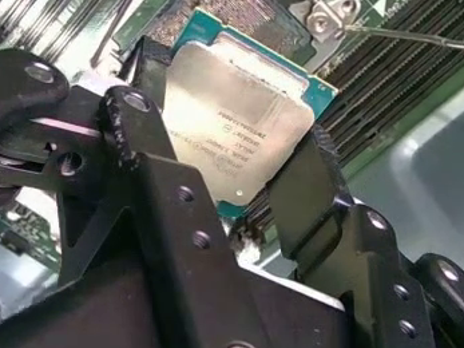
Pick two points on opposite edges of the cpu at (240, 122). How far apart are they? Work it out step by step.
Real size ≈ 4.3 cm
Edge pixels: (168, 67), (287, 158)
Size in pixels = √((287 − 168)² + (158 − 67)²) = 150 px
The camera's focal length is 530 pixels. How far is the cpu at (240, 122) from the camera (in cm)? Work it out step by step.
Depth = focal length × real size ÷ size in pixels = 530 × 4.3 ÷ 150 = 15.2 cm
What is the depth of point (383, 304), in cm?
9.0
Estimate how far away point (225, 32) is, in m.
0.137
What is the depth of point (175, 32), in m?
0.211
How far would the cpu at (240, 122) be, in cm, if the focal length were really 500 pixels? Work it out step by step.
Depth = focal length × real size ÷ size in pixels = 500 × 4.3 ÷ 150 = 14.3 cm
